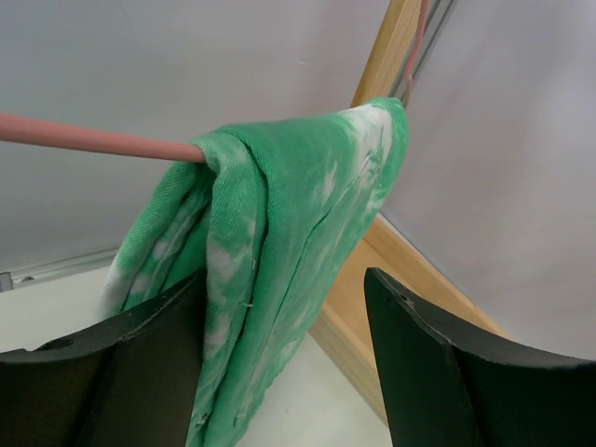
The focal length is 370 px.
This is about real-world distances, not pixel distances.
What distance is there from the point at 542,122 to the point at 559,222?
15.1 centimetres

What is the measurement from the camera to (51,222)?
19.05 inches

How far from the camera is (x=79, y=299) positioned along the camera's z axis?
0.431 metres

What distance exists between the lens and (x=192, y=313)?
4.62 inches

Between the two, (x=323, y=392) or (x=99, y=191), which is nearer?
(x=323, y=392)

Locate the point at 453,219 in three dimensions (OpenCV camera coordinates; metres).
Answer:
(0.290, -0.014, 0.677)

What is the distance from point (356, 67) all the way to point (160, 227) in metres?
0.580

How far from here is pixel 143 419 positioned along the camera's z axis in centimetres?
8.1

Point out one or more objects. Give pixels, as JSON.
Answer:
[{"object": "hanging trousers", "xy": [289, 214]}, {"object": "pink bar", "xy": [94, 136]}]

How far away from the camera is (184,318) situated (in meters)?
0.110

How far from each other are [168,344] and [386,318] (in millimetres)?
67

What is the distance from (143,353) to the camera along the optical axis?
0.080m

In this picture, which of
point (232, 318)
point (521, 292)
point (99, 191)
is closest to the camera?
point (232, 318)

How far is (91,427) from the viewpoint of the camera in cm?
6.3

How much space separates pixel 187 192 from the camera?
0.379 feet

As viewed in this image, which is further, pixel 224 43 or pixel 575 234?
pixel 575 234

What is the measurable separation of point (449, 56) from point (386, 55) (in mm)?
287

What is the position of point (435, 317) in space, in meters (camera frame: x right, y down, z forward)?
(0.036, 0.023, 0.094)
